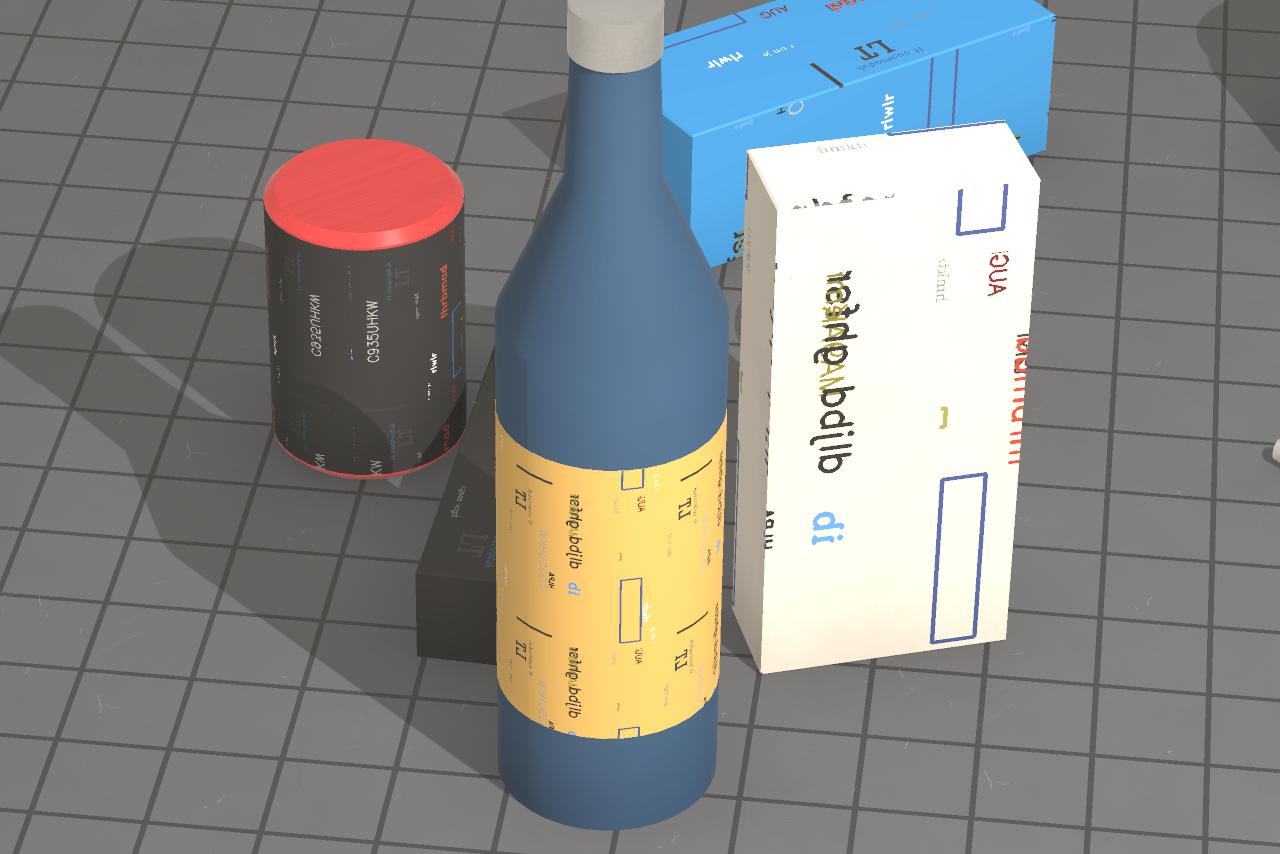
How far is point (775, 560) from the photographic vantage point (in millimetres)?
1574

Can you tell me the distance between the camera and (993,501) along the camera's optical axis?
1.58m

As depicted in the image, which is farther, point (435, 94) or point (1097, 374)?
point (435, 94)

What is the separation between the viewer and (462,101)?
1.93m

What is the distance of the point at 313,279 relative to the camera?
1.65m

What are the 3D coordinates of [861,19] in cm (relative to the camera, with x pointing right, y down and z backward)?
(9.1, -16.8, -185.5)

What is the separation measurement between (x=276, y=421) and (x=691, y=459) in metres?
0.29

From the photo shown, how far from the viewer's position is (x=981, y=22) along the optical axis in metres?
1.85

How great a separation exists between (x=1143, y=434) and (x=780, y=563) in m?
0.21

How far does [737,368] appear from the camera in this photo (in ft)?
5.78

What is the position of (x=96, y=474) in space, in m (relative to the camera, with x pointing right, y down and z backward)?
(-0.205, 0.018, -1.698)

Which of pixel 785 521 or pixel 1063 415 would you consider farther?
pixel 1063 415

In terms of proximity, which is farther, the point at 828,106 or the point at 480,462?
the point at 828,106

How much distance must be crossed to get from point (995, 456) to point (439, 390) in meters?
0.23

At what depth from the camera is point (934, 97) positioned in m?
1.84

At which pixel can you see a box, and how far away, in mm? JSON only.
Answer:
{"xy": [881, 392], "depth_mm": 1544}

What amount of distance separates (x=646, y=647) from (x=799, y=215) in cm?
15.2

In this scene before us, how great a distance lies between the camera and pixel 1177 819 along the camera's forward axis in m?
1.54
